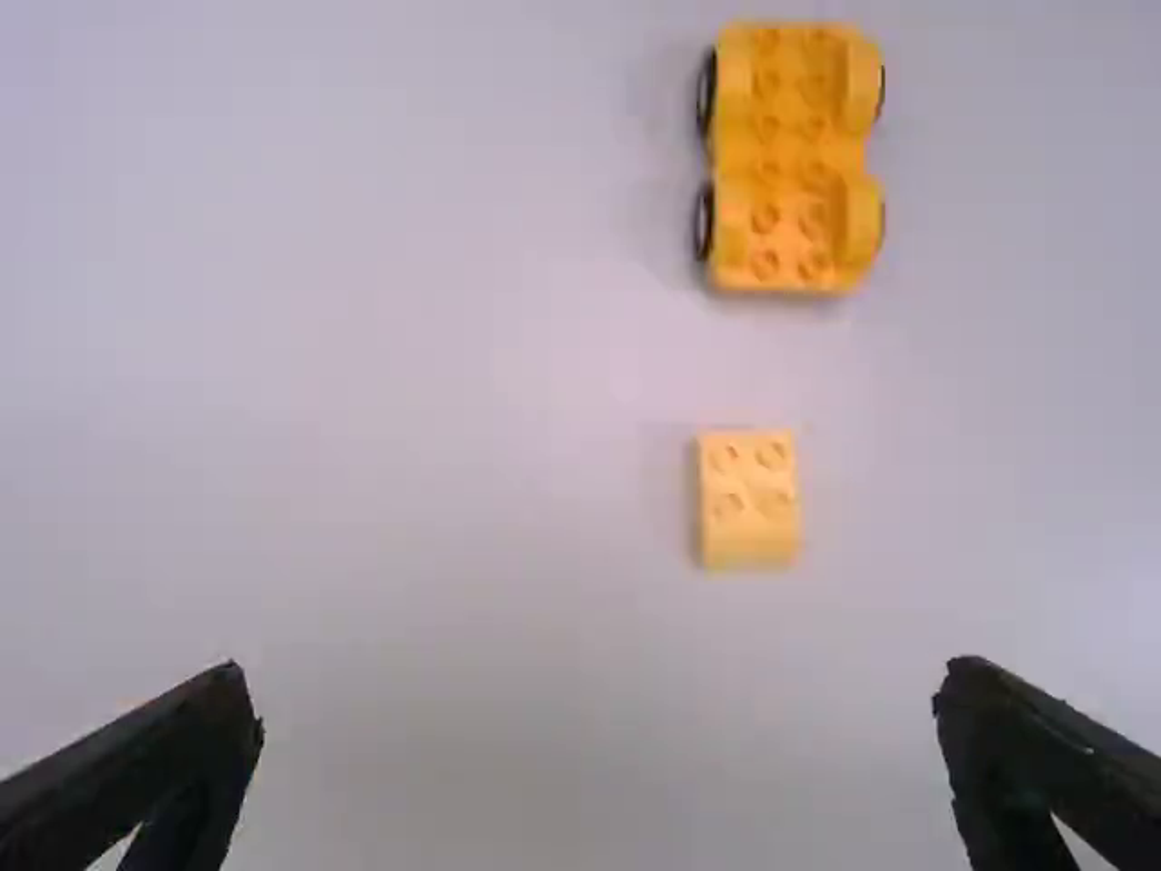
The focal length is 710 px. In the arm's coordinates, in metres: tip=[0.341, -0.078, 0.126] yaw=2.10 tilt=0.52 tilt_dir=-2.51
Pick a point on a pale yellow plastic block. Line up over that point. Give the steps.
Pale yellow plastic block: pixel (748, 479)
Where the gripper would land: (625, 567)
Offset right in the picture ≈ 0.042 m
Offset up in the picture ≈ 0.031 m
Picture right, in the arm's axes = (cos(yaw), sin(yaw)) = (cos(2.10), sin(2.10)) = (-0.505, 0.863)
Picture up, in the arm's axes = (-sin(yaw), cos(yaw)) = (-0.863, -0.505)
Move = offset right × picture right + offset up × picture up = 0.042 × (-0.505, 0.863) + 0.031 × (-0.863, -0.505) = (-0.048, 0.021) m
New position = tip + move = (0.341, -0.078) + (-0.048, 0.021) = (0.293, -0.057) m
Length of the move = √((-0.048)² + 0.021²) = 0.052 m
Lined up already (within 0.02 m)? 0.052 ≥ 0.02, so no
